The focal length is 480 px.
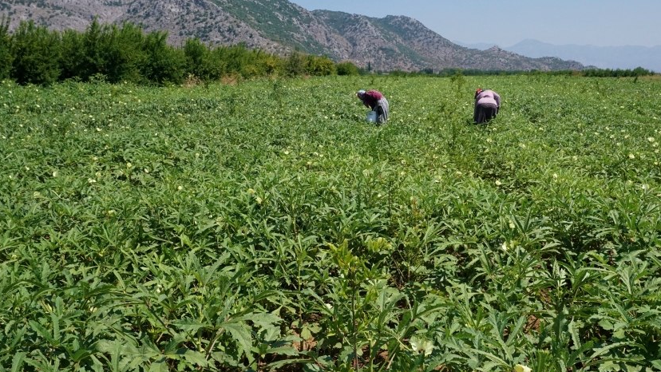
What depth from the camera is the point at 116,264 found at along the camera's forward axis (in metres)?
3.26

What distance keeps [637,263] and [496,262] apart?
0.80 meters

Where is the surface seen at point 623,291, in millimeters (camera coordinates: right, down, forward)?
(1491, 538, 2314)

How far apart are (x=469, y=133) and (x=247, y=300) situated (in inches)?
278

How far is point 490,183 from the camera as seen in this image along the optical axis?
5600 mm

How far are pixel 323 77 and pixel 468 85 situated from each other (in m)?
10.4

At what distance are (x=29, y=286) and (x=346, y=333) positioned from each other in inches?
74.9

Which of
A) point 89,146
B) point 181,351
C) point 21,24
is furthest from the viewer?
point 21,24

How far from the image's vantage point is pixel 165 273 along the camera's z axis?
10.1 ft

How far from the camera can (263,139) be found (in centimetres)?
775

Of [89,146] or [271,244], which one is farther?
[89,146]

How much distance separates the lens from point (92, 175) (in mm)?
5693

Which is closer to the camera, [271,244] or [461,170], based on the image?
[271,244]

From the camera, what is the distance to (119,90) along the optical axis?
1675 centimetres

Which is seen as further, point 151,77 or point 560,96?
point 151,77

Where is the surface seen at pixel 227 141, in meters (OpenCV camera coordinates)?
(-1.57, -0.69, 7.60)

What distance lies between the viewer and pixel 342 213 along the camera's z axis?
11.9ft

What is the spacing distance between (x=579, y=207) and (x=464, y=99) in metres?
13.2

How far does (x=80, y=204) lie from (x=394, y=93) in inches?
586

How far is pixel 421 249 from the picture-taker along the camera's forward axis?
337 centimetres

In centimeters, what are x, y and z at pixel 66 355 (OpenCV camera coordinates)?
(-117, 76, 227)

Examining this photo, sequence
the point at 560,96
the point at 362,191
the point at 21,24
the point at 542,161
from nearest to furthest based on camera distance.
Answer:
the point at 362,191 → the point at 542,161 → the point at 560,96 → the point at 21,24

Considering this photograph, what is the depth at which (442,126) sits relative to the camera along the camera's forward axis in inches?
382
